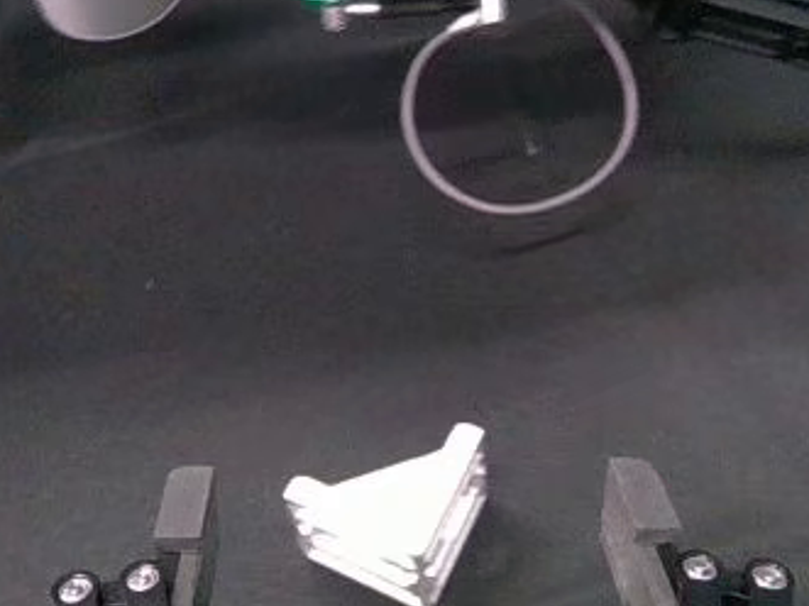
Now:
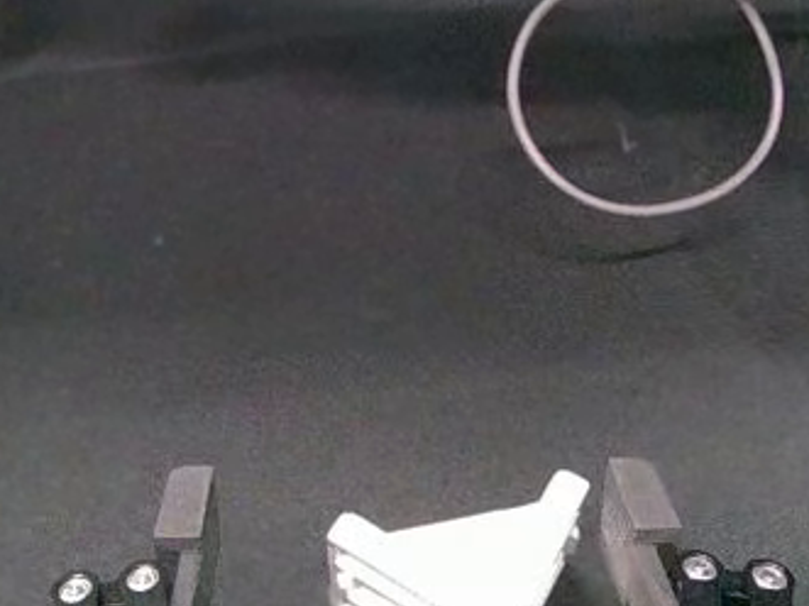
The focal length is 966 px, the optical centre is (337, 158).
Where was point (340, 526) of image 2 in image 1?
[294, 486]
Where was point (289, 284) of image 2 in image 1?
[259, 307]
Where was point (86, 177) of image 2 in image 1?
[85, 240]
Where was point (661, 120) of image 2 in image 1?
[563, 123]
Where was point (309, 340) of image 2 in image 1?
[277, 351]
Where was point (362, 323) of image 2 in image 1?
[320, 331]
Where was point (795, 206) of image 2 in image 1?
[677, 182]
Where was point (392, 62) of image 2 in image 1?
[333, 104]
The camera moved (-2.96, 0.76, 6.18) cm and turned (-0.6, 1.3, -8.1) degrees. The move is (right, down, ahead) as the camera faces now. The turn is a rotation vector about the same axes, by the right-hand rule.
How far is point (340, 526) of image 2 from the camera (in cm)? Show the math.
Match in image 1: (294, 486)
Lens distortion: small
Without the rotation = (294, 486) rotated by (0.6, -1.3, 8.1) degrees = (227, 465)
Disparity in x = 227 - 340 = -113 px
Pixels from centre = 227 - 337 = -110 px
Depth = (focal length * move right - pixels from centre * move ahead) / disparity = (966 * (-2.96) - (-110) * 6.18) / (-113) = (-2859.36 - (-679.8)) / (-113) = -2179.56 / (-113) = 19.3 cm
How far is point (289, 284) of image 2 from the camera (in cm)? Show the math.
Match in image 1: (259, 307)
Lens distortion: small
Without the rotation = (259, 307) rotated by (0.6, -1.3, 8.1) degrees = (218, 283)
Disparity in x = 218 - 289 = -71 px
Pixels from centre = 218 - 337 = -119 px
Depth = (focal length * move right - pixels from centre * move ahead) / disparity = (966 * (-2.96) - (-119) * 6.18) / (-71) = (-2859.36 - (-735.42)) / (-71) = -2123.94 / (-71) = 29.9 cm
